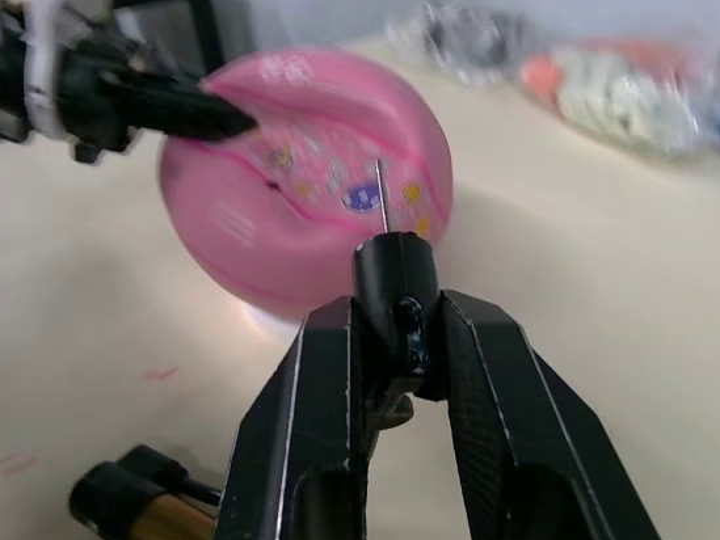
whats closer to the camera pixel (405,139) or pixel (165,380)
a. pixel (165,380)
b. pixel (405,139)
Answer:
b
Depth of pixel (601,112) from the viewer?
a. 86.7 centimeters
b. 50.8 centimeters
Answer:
b
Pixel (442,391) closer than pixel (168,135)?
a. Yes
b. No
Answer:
a
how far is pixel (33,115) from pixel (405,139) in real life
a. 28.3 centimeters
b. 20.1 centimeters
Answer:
b
